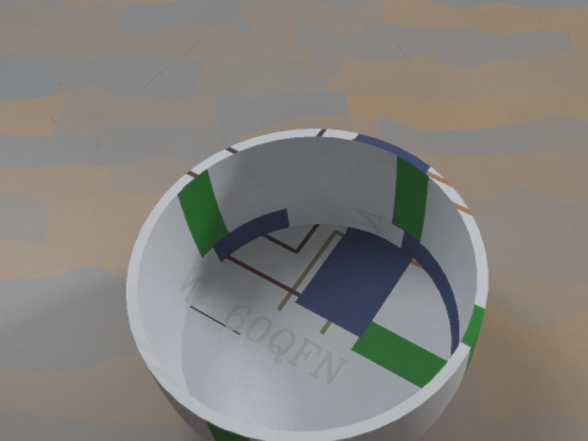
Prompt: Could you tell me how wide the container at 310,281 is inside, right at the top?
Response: About 110 mm.

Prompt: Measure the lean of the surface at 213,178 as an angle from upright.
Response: About 0 degrees.

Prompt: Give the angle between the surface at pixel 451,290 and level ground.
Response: About 79 degrees.

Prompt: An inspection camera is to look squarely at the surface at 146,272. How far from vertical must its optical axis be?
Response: About 89 degrees.

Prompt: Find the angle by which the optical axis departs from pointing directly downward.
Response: About 34 degrees.

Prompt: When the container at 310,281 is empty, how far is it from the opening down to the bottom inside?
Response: About 50 mm.

